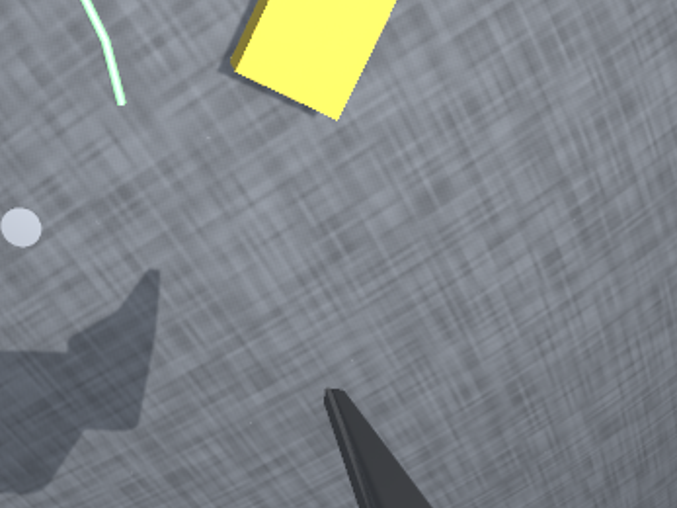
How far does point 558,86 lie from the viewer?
37.0cm

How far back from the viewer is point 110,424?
39.6 cm

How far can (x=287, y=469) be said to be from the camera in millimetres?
439

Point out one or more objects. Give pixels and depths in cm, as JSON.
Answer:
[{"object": "coin", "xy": [22, 227], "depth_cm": 33.0}]

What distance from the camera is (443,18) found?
1.113 ft

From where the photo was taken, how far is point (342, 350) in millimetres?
407

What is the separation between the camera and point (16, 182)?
321mm

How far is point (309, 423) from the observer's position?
0.425 metres

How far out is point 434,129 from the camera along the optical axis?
0.363 meters
